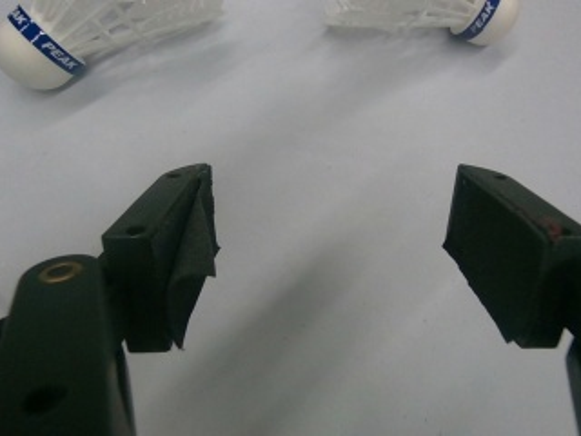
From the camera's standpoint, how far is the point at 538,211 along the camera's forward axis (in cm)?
7.9

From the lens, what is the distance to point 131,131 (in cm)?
15.9

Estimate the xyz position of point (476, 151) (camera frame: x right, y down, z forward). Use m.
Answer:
(0.080, -0.028, 0.164)

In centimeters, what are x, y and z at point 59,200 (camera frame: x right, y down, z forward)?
(-8.6, -0.6, 15.0)

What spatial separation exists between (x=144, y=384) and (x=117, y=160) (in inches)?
3.27

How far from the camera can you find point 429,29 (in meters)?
0.182

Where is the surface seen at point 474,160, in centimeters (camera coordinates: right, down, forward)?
(7.9, -2.4, 16.3)

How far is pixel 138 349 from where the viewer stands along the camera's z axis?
0.081 metres

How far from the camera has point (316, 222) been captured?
15.2 centimetres

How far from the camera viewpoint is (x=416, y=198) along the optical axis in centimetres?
15.7

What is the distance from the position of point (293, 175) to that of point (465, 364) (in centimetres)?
9.6

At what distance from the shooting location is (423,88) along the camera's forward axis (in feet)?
0.565

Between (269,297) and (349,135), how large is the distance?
74 mm

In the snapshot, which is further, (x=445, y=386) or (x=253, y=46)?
(x=253, y=46)

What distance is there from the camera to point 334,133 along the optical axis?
16.4 cm

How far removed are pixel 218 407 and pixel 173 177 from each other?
8.1 cm

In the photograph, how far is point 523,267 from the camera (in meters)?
0.077

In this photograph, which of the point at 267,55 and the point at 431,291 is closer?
the point at 431,291

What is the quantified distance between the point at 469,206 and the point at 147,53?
146 millimetres

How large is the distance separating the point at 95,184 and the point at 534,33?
0.692 ft

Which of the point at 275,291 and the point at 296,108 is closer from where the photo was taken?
the point at 275,291
